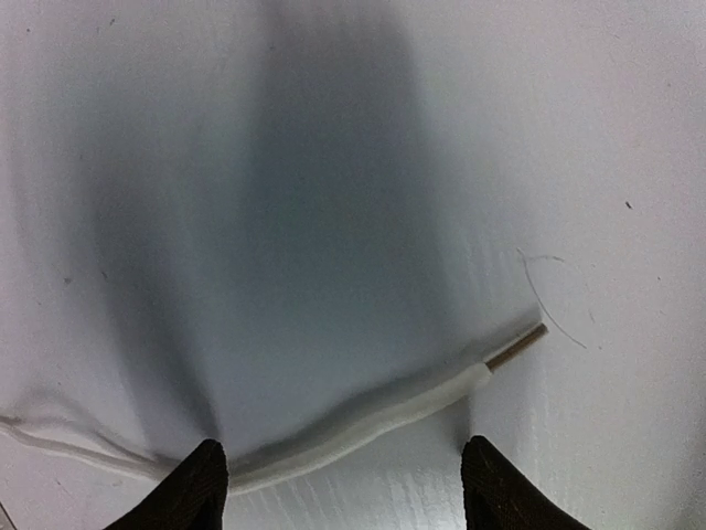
Operator: Tell me how far into the scene point (479,380) sits, measured from the camera.
Robot: ~10 cm
Operator: Where along the depth axis is point (569,477), counting from the camera?
Robot: ~10 cm
Operator: What's the range from the camera to point (461,156)?
Robot: ~9 cm
Operator: What's the camera depth reading for point (437,443)?
Robot: ~10 cm
